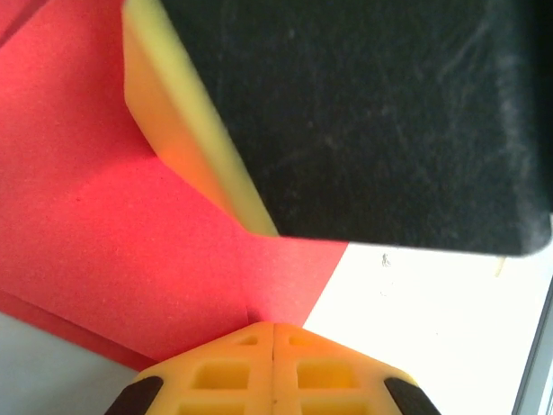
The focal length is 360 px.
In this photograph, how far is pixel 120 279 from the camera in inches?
2.84

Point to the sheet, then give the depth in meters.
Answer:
(96, 217), 0.069 meters

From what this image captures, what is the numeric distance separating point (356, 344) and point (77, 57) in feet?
0.362

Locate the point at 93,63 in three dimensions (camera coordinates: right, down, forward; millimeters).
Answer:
(-36, -28, 68)

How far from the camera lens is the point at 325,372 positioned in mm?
71

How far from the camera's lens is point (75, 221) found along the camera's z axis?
0.067 m

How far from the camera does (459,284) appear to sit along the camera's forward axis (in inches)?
6.20

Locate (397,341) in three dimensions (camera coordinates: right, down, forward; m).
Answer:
(0.045, 0.050, 0.131)

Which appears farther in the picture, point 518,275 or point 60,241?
point 518,275

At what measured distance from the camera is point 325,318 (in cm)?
10.8

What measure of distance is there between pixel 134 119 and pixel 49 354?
49 mm

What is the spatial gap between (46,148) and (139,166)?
0.056 feet

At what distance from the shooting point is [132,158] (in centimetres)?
7.3

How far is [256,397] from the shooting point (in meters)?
0.057

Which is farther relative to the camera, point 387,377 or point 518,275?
point 518,275

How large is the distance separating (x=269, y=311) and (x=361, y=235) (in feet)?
0.201

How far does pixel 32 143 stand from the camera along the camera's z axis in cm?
6.3

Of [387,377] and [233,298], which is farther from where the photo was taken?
[233,298]
